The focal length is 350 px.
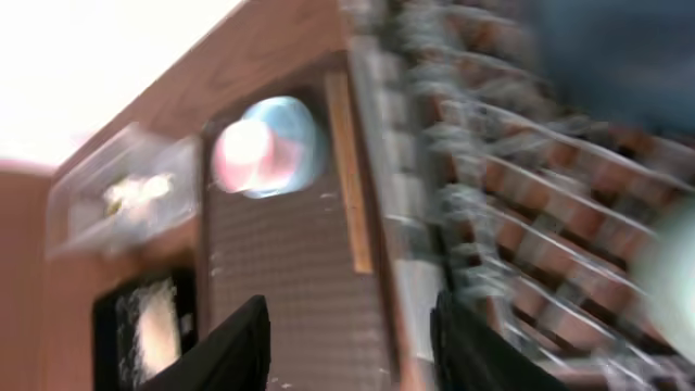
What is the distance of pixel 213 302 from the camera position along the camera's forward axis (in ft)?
1.683

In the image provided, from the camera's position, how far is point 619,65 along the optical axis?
0.205 m

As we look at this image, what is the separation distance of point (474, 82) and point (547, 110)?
0.069 m

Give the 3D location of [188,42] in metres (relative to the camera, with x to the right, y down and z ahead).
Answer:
(-0.283, -0.275, 0.636)

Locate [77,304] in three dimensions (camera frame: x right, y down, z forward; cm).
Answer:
(-59.7, 24.8, 78.1)

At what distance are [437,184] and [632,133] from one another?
0.148m

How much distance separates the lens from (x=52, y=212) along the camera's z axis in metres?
0.656

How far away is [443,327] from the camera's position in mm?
77

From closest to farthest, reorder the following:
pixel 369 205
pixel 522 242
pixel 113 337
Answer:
pixel 522 242 < pixel 369 205 < pixel 113 337

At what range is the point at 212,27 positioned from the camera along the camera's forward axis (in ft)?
2.001

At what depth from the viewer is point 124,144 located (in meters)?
0.529

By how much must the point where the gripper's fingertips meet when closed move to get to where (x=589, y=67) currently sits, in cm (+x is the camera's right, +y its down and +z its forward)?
(15.3, -11.3, 12.3)

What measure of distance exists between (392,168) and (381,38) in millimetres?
140

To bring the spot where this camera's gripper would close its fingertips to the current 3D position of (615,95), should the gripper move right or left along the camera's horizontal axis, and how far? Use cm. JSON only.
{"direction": "right", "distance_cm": 16.5}

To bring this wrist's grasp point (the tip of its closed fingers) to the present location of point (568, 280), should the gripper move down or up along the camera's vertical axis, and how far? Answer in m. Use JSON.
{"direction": "down", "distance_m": 0.031}

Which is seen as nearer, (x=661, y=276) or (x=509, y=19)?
(x=661, y=276)

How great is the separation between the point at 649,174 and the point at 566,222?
6.2 centimetres

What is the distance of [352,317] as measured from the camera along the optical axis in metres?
0.377

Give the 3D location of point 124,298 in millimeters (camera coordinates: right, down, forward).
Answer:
(-405, 192, 643)

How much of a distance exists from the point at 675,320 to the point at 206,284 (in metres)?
0.517

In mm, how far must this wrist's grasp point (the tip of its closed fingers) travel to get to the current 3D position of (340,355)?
318

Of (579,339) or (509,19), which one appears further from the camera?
(509,19)

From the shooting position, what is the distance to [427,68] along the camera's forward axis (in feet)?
1.143

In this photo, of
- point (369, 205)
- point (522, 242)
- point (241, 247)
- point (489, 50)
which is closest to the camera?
point (522, 242)

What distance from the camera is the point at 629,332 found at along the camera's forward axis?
241mm

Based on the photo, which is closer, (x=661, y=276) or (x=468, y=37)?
(x=661, y=276)

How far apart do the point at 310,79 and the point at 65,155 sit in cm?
83.5
